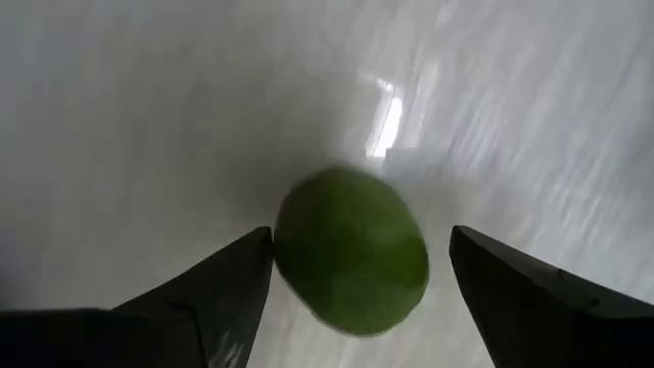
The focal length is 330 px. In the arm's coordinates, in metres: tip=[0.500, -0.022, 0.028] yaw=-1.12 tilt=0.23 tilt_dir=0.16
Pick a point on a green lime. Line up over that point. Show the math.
Green lime: pixel (352, 250)
Where the gripper would land: (362, 241)
Gap right in the picture ~ -0.005 m
Gap up in the picture ~ 0.003 m
Picture right, in the arm's axes = (cos(yaw), sin(yaw)) = (cos(-1.12), sin(-1.12)) = (0.436, -0.900)
Picture up, in the arm's axes = (-sin(yaw), cos(yaw)) = (0.900, 0.436)
Move = gap right * picture right + gap up * picture up = -0.005 * (0.436, -0.900) + 0.003 * (0.900, 0.436) = (0.001, 0.006) m
Goal = tip + move = (0.500, -0.022) + (0.001, 0.006) = (0.501, -0.016) m
Length of the move = sqrt(0.001**2 + 0.006**2) = 0.006 m
Lined up before the move (within 0.02 m)? 0.006 < 0.02, so yes
